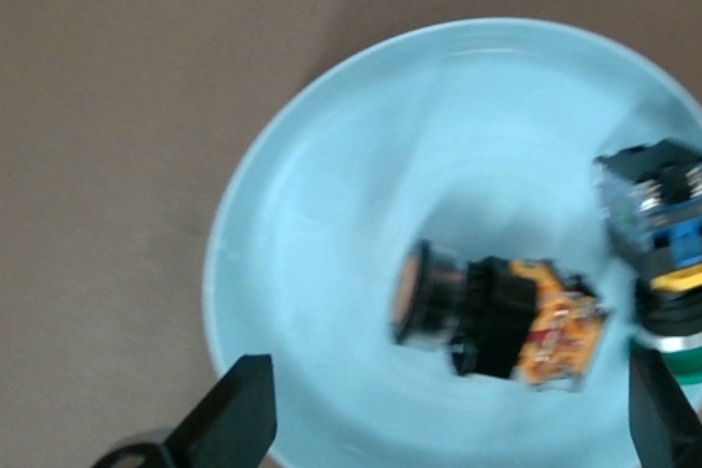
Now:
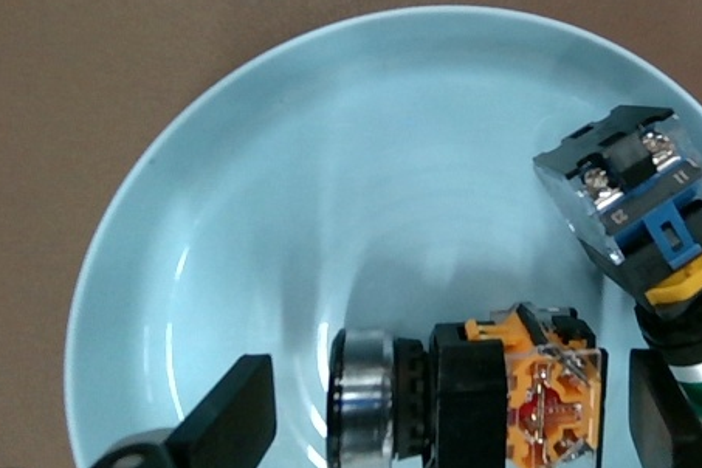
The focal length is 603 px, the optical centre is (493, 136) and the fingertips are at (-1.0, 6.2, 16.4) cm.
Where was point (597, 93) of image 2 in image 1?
[655, 122]
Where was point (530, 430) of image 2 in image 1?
[543, 349]
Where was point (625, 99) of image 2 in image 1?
[675, 133]
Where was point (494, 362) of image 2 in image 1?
[531, 295]
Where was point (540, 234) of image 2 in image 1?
[579, 211]
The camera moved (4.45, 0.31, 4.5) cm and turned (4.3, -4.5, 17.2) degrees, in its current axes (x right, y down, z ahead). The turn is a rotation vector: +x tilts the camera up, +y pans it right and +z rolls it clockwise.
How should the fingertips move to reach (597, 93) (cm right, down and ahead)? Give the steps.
Same point in image 1: (655, 122)
Lens distortion: small
With the camera's turn undone = (655, 122) rotated by (-4.3, 4.5, -17.2) degrees = (701, 111)
Disparity in x = 701 − 597 = 104 px
Pixels from centre = 701 − 493 = 208 px
Depth = (focal length × move right − pixels from centre × move ahead) / disparity = (603 × 4.45 − 208 × 4.5) / 104 = (2683.35 − 936) / 104 = 1747.35 / 104 = 16.8 cm
Right of the camera = (x − centre x) × depth / focal length = (597 − 493) × 16.8 / 603 = 2.9 cm
Down from the camera = (y − centre y) × depth / focal length = (93 − 136) × 16.8 / 603 = -1.2 cm
From the fingertips = (right, down, depth) − fingertips = (2.9, -1.2, 16.8) − (-1.0, 6.2, 16.4) = (3.9, -7.4, 0.4) cm
Would the fingertips close on that exact spot? no
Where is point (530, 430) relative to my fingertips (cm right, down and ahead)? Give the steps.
Same point in image 1: (543, 349)
Lens distortion: small
With the camera's turn undone = (543, 349) rotated by (-4.3, 4.5, -17.2) degrees = (663, 371)
Disparity in x = 663 − 530 = 133 px
Pixels from centre = 663 − 493 = 170 px
Depth = (focal length × move right − pixels from centre × move ahead) / disparity = (603 × 4.45 − 170 × 4.5) / 133 = (2683.35 − 765) / 133 = 1918.35 / 133 = 14.4 cm
Right of the camera = (x − centre x) × depth / focal length = (530 − 493) × 14.4 / 603 = 0.9 cm
Down from the camera = (y − centre y) × depth / focal length = (430 − 136) × 14.4 / 603 = 7.0 cm
From the fingertips = (right, down, depth) − fingertips = (0.9, 7.0, 14.4) − (-1.0, 6.2, 16.4) = (1.9, 0.8, -2.0) cm
Would the fingertips close on that exact spot? yes
